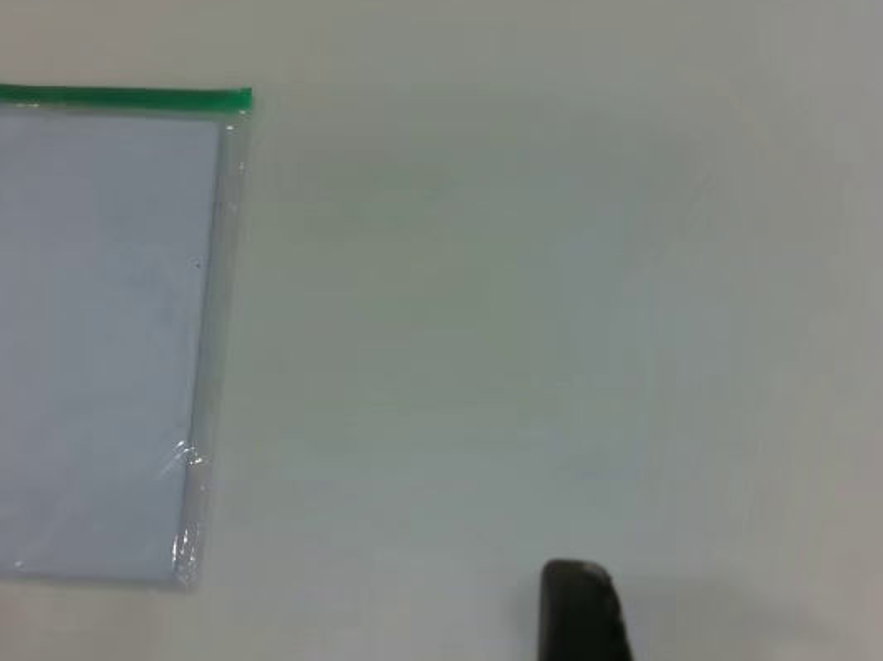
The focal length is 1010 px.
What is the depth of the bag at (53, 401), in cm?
48.2
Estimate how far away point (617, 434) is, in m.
0.448
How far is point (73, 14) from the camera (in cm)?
50.8
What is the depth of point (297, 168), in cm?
48.4
